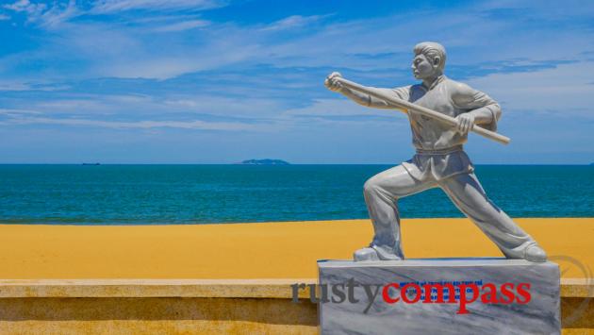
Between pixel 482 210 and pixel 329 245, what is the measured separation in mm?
8270

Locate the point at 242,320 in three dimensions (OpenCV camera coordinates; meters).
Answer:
(-0.51, 1.43, 5.70)

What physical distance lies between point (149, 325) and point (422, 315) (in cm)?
252

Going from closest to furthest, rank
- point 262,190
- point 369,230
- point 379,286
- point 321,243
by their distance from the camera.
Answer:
1. point 379,286
2. point 321,243
3. point 369,230
4. point 262,190

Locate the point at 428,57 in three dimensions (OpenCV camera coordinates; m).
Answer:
(1.19, -1.00, 5.53)

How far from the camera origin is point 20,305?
18.6ft

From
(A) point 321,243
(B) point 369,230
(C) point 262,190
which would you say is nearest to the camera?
(A) point 321,243

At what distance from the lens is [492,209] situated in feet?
18.2

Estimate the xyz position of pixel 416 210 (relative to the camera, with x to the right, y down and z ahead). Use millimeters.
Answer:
(7754, 2820, 39656)

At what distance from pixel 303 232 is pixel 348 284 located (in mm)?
11004

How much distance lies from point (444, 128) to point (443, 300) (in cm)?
152

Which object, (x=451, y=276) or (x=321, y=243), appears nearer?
(x=451, y=276)

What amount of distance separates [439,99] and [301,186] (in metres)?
65.3

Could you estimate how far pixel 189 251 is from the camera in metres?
13.2

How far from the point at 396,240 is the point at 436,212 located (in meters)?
34.0

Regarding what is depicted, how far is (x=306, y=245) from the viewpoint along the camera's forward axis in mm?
13430

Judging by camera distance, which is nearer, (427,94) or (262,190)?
(427,94)

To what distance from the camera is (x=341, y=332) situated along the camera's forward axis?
5367 mm

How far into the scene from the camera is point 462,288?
5.37 m

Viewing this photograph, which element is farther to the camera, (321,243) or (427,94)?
(321,243)

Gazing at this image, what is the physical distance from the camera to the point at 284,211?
41.4 meters

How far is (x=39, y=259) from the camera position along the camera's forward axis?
469 inches

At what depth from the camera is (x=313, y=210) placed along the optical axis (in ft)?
136
